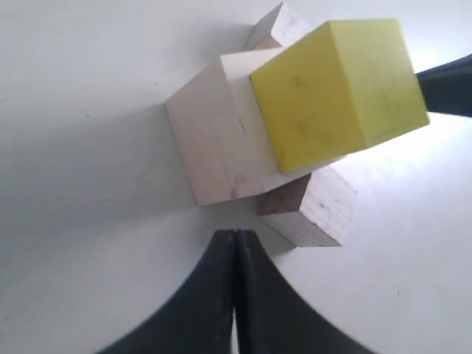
Sanity check: how long is the yellow cube located at column 340, row 92 really, in cm? A rough figure will do. Number only.
8
I'm wondering whether the yellow cube located at column 340, row 92 is less wide than 4 centimeters.
No.
Where along the depth axis is the largest pale wood cube located at column 215, row 117, counting from the camera, in cm? A rough figure will do. Number only.
21
How far is the yellow cube located at column 340, row 92 from where the picture was taken, in cm? A rough figure will do. Number only.
16
